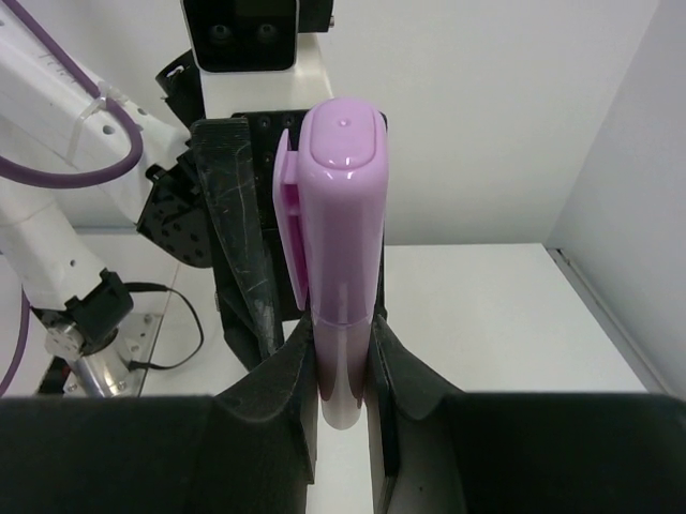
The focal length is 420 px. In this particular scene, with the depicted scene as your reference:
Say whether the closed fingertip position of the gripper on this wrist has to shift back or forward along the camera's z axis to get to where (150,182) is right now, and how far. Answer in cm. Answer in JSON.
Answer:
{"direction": "forward", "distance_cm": 12.8}

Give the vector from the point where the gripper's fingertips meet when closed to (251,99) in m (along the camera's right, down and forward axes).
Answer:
(-0.040, -0.093, 0.034)

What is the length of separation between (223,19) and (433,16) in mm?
606

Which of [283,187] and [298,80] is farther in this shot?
[298,80]

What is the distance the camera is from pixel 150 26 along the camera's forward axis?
25.06 inches

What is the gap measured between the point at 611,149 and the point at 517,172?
16.9cm

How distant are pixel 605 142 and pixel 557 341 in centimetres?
41.2

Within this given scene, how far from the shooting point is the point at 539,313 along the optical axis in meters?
0.691

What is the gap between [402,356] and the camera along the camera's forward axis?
0.103 meters

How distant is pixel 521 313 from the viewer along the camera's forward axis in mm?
688

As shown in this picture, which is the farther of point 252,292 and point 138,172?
point 138,172

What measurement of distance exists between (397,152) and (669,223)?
0.462 meters

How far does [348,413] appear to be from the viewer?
0.132 meters

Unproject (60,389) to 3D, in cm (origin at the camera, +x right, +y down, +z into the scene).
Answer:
(-37.3, 16.8, 54.0)

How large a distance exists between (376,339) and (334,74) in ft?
2.222

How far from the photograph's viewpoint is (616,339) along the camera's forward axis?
68.2 cm

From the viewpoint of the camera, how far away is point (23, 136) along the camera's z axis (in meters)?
0.358

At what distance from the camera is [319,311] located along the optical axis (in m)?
0.094

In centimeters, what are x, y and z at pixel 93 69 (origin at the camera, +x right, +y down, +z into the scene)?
(-40.9, -30.7, 67.0)

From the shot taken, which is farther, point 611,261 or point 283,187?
point 611,261

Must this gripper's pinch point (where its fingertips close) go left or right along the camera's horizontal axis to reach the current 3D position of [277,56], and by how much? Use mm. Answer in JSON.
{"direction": "left", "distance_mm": 28}

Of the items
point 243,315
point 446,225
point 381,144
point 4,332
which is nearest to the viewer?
point 381,144

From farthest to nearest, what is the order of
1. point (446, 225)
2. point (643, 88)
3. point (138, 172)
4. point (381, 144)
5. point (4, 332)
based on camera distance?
point (446, 225) > point (643, 88) > point (4, 332) > point (138, 172) > point (381, 144)

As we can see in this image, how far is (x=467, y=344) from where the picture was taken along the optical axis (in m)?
0.630

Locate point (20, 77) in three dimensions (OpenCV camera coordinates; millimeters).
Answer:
(-207, -116, 264)

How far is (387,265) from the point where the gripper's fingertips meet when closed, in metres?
0.616

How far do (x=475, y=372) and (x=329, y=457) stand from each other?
23.6cm
